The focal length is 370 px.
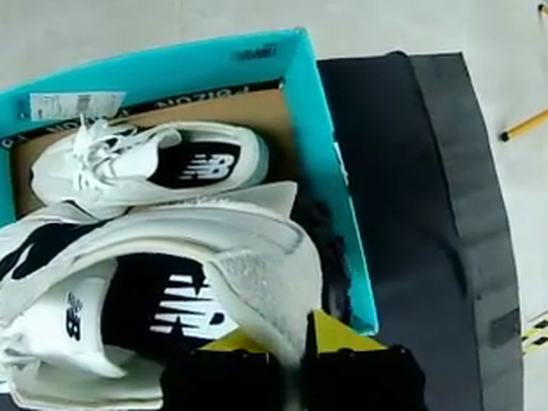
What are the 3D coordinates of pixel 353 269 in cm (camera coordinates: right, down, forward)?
(7.0, 5.8, 31.9)

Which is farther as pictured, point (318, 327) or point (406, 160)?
point (406, 160)

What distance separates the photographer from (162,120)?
0.438 m

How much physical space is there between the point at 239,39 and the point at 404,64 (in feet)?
0.952

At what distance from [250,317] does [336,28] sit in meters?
1.428

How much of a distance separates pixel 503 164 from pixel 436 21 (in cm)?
68.7

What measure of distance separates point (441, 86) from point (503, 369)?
0.464 metres

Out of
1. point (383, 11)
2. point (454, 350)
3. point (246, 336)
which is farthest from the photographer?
point (383, 11)

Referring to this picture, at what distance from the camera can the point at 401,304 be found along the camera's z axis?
1.511 feet

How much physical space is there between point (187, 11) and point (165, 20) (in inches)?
3.50

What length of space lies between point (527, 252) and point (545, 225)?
0.164m

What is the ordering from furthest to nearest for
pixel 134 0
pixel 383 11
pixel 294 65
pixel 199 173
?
pixel 383 11
pixel 134 0
pixel 199 173
pixel 294 65

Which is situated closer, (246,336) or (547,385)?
(246,336)

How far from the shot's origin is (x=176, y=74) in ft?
1.148

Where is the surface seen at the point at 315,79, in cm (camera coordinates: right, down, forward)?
(3.6, -11.0, 30.9)

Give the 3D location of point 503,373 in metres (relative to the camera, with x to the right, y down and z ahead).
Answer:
(0.364, 0.282, 0.470)

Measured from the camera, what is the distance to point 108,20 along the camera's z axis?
1224 mm

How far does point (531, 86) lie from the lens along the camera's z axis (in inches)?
54.38

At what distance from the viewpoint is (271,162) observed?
0.449 meters

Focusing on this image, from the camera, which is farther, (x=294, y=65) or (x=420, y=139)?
(x=420, y=139)

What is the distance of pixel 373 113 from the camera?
0.474 meters

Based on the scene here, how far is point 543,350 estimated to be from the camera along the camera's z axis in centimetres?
129.5

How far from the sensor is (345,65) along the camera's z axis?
47.5cm
